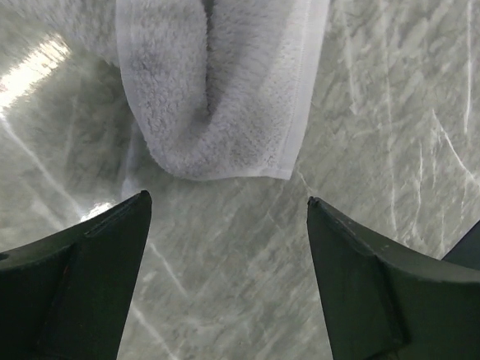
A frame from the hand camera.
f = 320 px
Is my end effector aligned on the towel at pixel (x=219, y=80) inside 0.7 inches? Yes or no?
No.
